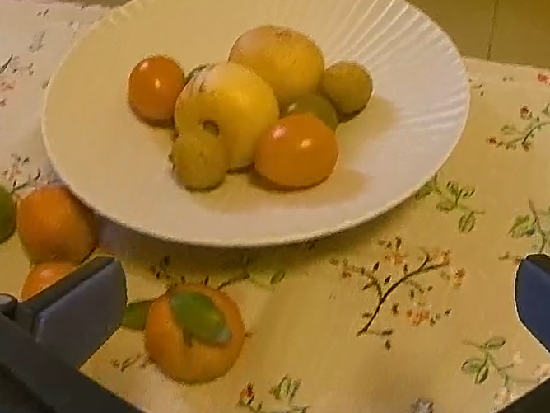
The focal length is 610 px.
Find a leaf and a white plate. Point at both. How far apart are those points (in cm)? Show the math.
Leaf: at (195, 312), depth ≈ 20.8 cm
White plate: at (109, 156), depth ≈ 27.7 cm
Offset in the image plane ≈ 7.5 cm
Depth offset = 27.7 − 20.8 = 6.9 cm
Straight-line distance = √(offset in the image plane² + depth offset²) = √(7.5² + 6.9²) = 10.2 cm
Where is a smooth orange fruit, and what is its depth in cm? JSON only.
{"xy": [58, 230], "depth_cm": 24.7}
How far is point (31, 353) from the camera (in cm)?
7.0
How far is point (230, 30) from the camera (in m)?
0.361
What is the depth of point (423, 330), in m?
0.234
